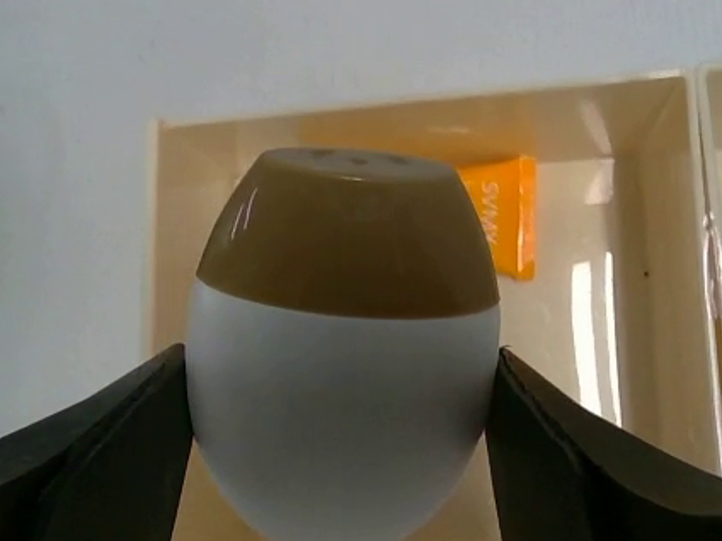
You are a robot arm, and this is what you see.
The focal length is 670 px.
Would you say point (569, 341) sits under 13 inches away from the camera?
yep
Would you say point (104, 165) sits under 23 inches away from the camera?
yep
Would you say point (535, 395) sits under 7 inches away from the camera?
yep
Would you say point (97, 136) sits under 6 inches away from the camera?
nope
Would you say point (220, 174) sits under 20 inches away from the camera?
yep
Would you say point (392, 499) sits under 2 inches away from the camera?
nope
